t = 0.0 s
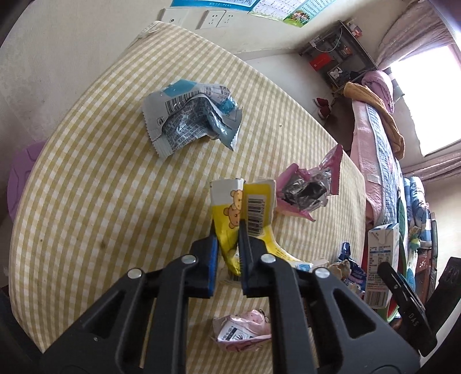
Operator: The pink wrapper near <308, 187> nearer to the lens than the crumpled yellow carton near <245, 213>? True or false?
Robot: False.
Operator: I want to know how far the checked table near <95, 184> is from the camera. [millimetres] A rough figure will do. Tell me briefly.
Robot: Estimated at 107 mm.
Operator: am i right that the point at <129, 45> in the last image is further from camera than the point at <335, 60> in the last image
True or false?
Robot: False.
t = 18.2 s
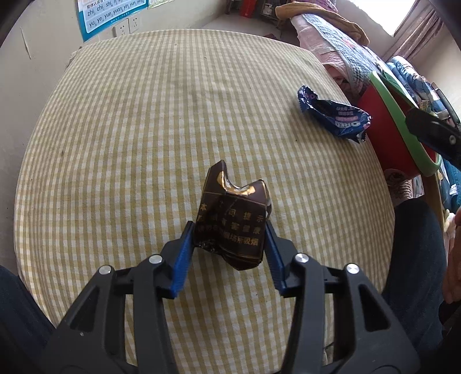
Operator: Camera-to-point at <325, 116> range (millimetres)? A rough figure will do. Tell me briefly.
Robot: The depth is 205 mm.
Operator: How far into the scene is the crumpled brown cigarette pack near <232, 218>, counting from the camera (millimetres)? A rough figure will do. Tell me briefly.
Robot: About 101 mm from the camera.
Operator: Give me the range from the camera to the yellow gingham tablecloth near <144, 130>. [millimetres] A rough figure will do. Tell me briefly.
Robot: 157 mm.
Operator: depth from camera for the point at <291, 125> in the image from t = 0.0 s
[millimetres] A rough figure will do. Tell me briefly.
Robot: 245 mm, roughly.
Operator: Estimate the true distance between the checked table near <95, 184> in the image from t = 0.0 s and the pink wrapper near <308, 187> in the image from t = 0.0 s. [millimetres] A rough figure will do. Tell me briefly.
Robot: About 181 mm.
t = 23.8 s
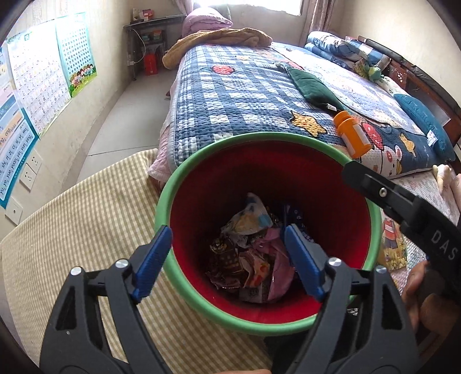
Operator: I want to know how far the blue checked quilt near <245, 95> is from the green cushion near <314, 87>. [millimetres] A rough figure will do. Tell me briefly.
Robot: Around 268 mm.
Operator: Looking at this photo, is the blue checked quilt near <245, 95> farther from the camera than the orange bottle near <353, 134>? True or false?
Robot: True.
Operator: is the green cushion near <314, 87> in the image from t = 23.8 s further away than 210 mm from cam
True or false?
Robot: True.
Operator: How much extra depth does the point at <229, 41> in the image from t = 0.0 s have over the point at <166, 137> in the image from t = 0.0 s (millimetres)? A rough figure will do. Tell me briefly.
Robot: Around 532 mm deeper.
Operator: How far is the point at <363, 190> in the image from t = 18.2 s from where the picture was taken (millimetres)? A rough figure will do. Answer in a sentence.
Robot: The camera is 193 mm from the point at <363, 190> in the image from t = 18.2 s.
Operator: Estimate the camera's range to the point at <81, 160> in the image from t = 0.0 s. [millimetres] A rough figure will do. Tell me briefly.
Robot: 104 mm or so.
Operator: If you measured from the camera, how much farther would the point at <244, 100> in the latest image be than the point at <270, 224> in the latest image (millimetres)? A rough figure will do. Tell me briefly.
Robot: Around 103 mm deeper.
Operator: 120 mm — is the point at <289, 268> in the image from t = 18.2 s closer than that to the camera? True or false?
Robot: True.
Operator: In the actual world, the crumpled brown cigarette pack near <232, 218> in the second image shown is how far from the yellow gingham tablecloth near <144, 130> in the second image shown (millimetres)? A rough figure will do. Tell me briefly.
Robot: About 126 mm apart.
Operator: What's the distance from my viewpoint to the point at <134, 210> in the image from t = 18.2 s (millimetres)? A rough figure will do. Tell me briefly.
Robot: 129 mm.
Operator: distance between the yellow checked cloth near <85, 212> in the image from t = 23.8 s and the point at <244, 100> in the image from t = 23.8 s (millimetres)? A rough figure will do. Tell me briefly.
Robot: My estimate is 406 mm.
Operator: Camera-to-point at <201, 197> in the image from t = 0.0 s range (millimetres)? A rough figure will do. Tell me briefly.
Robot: Close to 150 mm.
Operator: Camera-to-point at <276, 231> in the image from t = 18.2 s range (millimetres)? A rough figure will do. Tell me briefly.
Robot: The depth is 149 mm.
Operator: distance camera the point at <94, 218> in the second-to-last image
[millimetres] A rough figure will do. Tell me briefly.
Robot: Close to 117 mm.
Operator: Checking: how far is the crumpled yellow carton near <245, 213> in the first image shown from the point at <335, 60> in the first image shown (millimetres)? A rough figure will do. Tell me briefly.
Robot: They're about 2486 mm apart.
